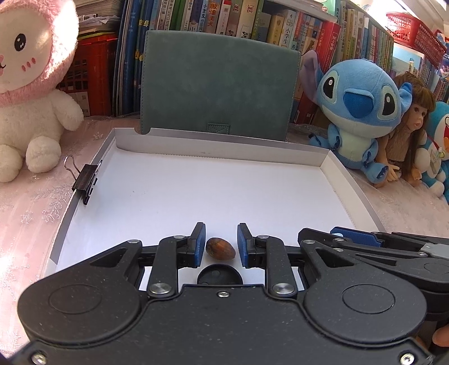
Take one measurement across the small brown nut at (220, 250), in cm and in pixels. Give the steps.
True size ≈ 1.8 cm
Edges: (219, 261), (222, 238)
Apparent size = √((222 − 219)² + (261 − 238)²) = 23 px
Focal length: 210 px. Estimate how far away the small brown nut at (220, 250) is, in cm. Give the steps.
Depth = focal length × true size / apparent size = 210 × 1.8 / 23 = 16.4 cm
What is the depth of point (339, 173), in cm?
25.7
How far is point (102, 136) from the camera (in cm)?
25.3
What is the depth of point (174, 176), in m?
0.225
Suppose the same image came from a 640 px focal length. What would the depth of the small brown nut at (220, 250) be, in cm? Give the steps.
Depth = focal length × true size / apparent size = 640 × 1.8 / 23 = 50.1 cm
